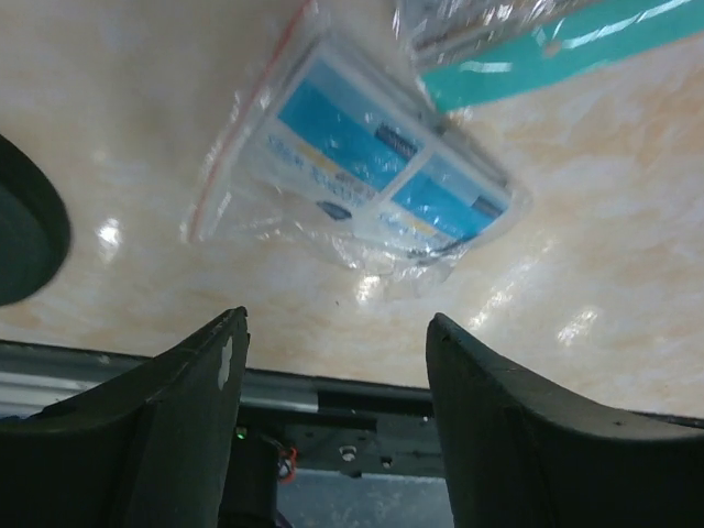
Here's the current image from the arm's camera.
[INFO] camera-nearest of pixel <99, 89> and pixel <309, 215>: pixel <99, 89>
[INFO] measured distance pixel <573, 371> to pixel <99, 89>: 308 millimeters
[INFO] pixel <333, 459> distance from viewpoint: 388 millimeters
[INFO] distant one of pixel <573, 371>, pixel <353, 245>: pixel <573, 371>
